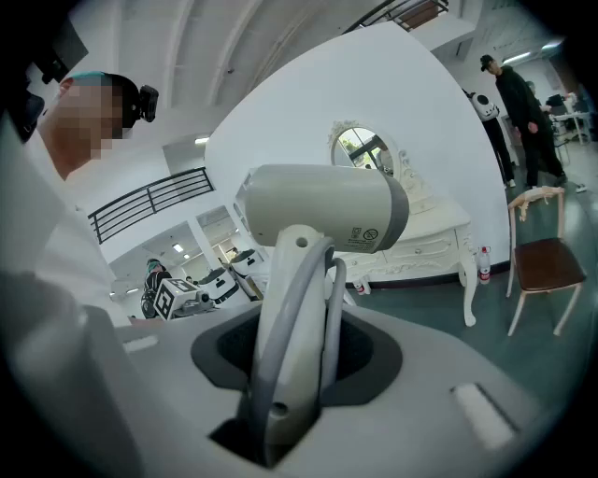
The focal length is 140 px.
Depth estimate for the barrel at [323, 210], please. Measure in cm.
Its depth is about 10.4cm.

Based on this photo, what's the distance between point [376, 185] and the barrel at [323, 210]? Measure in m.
0.051m

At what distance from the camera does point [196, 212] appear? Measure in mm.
The depth is 3121mm.

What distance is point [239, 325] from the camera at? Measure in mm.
Looks like 66mm.

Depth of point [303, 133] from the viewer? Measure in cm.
Looks like 117.6cm.

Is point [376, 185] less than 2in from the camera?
no

